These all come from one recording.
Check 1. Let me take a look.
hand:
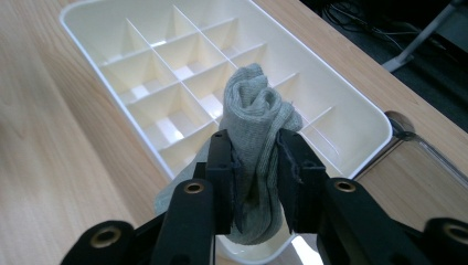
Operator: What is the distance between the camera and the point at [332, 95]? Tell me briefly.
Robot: Approximately 26.2 cm.
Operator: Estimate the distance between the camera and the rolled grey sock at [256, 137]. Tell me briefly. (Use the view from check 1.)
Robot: I'd say 9.3 cm.
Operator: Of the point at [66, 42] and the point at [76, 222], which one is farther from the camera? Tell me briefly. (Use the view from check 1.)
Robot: The point at [66, 42] is deeper.
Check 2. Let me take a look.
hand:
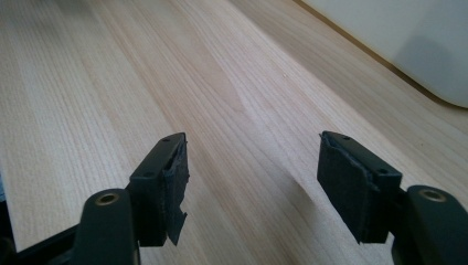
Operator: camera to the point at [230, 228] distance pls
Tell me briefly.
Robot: Its depth is about 10.6 cm.
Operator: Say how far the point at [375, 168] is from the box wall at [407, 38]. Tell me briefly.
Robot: They're about 10.8 cm apart.
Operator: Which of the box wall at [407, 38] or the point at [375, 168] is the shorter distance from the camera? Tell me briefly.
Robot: The point at [375, 168] is closer.
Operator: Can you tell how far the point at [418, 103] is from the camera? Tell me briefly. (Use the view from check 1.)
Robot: Its depth is about 36.2 cm.
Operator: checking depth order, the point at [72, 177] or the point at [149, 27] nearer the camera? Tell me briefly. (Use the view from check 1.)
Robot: The point at [72, 177].
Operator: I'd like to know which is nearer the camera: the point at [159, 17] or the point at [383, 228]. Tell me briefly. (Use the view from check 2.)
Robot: The point at [383, 228] is the nearer one.
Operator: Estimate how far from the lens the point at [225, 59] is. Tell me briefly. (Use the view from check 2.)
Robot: Its depth is about 15.9 cm.
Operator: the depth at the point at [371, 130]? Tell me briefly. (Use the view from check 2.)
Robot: The depth is 13.1 cm.
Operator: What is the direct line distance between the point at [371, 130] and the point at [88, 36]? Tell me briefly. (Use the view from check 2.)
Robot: 19.6 cm
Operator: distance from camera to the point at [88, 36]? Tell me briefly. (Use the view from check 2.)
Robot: Estimated at 17.0 cm.
